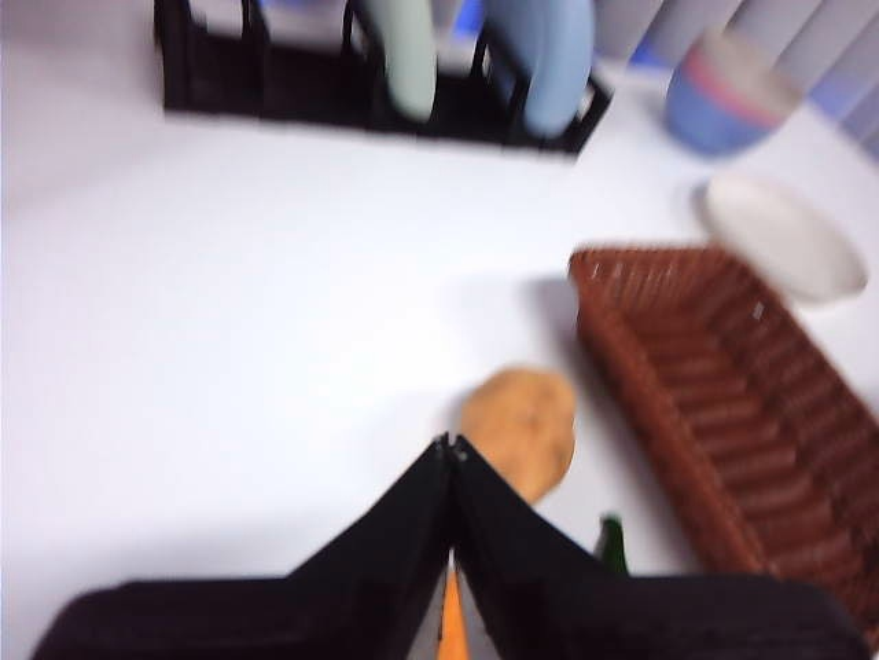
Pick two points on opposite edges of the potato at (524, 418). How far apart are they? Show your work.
Physical size ~ 6.7 cm
Endpoints: (486, 379), (570, 464)
Size in the image = sqrt((570 - 486)**2 + (464 - 379)**2) = 120 px
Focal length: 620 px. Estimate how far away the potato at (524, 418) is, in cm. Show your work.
Depth = focal length * physical size / size in the image = 620 * 6.7 / 120 = 34.6 cm
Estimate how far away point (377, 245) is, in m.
0.467
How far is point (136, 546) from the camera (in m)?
0.287
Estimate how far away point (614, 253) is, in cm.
45.0
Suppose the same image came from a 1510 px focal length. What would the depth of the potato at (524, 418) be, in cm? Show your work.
Depth = focal length * physical size / size in the image = 1510 * 6.7 / 120 = 84.3 cm
